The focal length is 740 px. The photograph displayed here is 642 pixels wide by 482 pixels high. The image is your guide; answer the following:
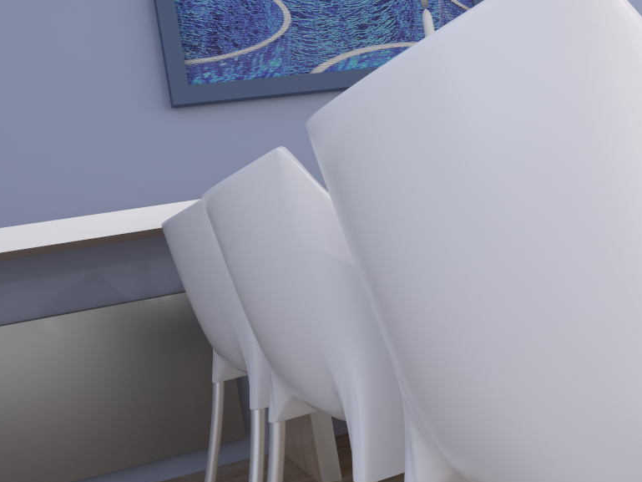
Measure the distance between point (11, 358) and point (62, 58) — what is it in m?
0.96

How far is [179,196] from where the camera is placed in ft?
8.11

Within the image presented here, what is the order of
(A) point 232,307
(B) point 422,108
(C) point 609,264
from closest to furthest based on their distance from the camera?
(C) point 609,264
(B) point 422,108
(A) point 232,307

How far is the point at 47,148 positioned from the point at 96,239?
0.52 m

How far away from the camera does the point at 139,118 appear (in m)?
2.44

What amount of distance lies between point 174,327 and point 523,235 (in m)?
2.03

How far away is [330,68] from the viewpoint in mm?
2592

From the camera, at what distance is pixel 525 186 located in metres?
0.43

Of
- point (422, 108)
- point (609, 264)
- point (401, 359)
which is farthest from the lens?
point (401, 359)

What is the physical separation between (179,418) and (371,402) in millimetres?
1550

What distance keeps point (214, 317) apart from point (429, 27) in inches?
28.8

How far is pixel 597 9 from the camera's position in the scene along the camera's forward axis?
1.24 feet

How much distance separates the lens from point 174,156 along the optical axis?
2.47m

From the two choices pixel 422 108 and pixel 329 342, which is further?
pixel 329 342

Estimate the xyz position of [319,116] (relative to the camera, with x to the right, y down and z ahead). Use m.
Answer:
(0.00, -0.10, 0.60)

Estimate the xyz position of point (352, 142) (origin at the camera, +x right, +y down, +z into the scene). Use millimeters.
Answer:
(24, -73, 548)

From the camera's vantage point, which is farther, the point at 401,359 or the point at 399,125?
the point at 401,359

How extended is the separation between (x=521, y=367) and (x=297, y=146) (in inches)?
85.9

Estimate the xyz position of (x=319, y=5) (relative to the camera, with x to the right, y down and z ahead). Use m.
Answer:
(-0.01, -0.83, 2.59)

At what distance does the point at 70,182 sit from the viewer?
2.36m

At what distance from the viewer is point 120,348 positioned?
231 cm

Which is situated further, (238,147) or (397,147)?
(238,147)

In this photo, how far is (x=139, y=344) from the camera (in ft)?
7.62
